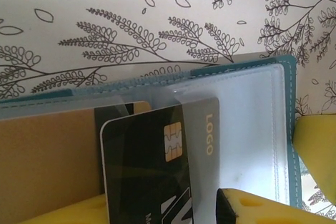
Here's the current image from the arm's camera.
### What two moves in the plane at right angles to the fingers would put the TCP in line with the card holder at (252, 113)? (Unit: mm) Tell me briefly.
That's 34 millimetres to the right and 14 millimetres up.

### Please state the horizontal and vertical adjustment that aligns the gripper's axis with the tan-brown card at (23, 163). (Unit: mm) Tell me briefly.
40 millimetres to the left and 25 millimetres up, roughly.

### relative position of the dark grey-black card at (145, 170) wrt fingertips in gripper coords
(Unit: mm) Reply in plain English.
Estimate: 8 millimetres to the left, 23 millimetres up and 12 millimetres back.

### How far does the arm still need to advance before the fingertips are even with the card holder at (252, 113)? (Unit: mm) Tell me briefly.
It's 36 millimetres.

